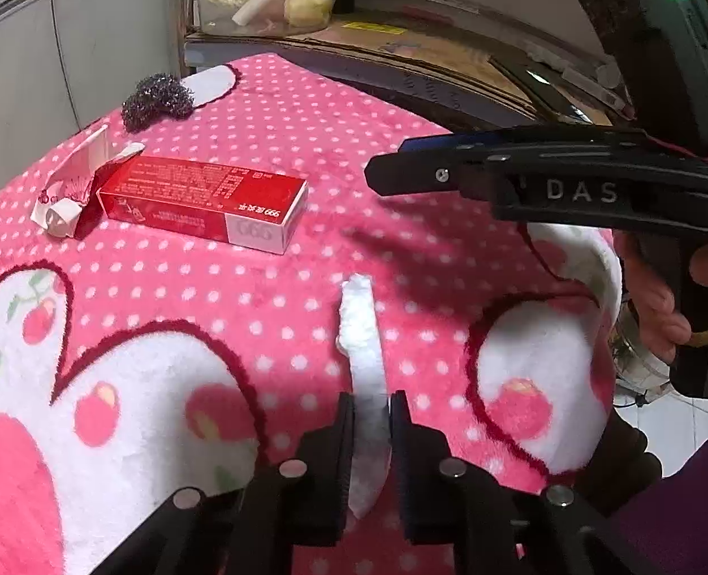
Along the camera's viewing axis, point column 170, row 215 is 7 in out.
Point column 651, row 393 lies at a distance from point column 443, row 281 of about 33 in.
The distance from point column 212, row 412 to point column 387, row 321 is 4 in.
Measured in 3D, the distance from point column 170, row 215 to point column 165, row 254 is 1 in.
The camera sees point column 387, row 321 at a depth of 7 in.
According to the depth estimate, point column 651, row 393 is 24 in from the camera.
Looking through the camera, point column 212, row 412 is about 5 in away.
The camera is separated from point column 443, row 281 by 7 in.
